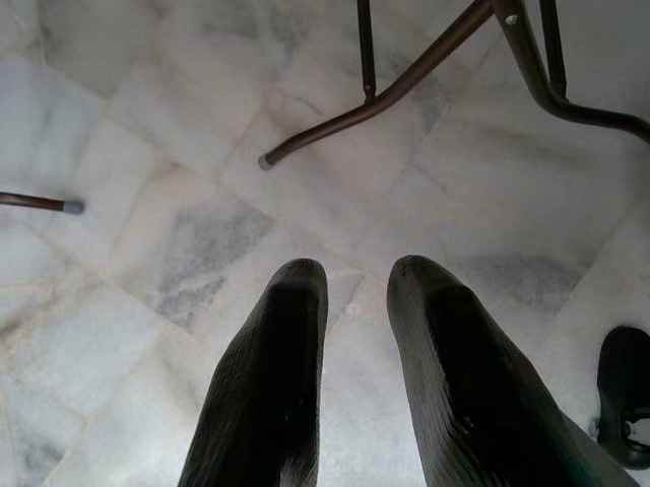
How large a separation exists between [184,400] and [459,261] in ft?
1.68

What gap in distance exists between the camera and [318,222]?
27.25 inches

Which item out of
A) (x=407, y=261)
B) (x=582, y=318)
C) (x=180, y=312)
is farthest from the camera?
(x=180, y=312)

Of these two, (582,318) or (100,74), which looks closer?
(582,318)

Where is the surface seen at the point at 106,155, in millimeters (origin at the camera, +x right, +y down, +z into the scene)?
(-431, -172, 792)

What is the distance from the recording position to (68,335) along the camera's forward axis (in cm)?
74.2

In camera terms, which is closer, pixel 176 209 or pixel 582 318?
pixel 582 318

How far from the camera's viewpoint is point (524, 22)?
34.0 centimetres

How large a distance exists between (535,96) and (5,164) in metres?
0.96

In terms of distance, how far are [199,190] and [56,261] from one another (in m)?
0.31

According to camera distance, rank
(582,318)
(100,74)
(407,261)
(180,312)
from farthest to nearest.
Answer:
(100,74) → (180,312) → (582,318) → (407,261)

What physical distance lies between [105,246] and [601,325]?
84.3 cm

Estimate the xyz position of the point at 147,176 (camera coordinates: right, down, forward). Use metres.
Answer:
(-0.335, -0.127, 0.760)

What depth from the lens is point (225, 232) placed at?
71.6 cm

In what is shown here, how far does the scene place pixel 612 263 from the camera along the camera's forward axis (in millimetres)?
624

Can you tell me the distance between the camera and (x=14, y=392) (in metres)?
0.74

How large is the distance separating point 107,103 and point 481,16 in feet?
2.45

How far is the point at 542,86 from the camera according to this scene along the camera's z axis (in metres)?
0.44

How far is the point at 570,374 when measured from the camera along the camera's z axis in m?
0.61

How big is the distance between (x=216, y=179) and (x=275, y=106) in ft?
0.55

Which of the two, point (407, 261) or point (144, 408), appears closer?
point (407, 261)

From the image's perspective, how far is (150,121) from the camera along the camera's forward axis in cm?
78.9

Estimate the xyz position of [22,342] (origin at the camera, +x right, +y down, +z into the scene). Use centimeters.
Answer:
(-56.4, 18.1, 75.4)
